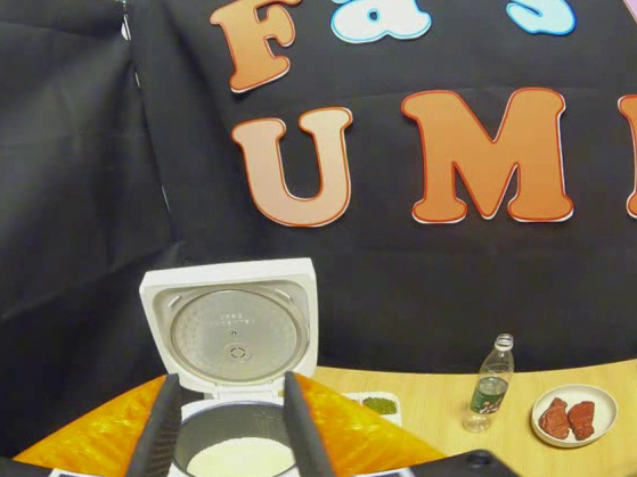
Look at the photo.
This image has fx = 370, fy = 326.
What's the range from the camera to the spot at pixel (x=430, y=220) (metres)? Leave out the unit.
0.771
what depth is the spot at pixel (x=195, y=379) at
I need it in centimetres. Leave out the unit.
51.6
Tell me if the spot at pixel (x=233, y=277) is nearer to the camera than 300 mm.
no
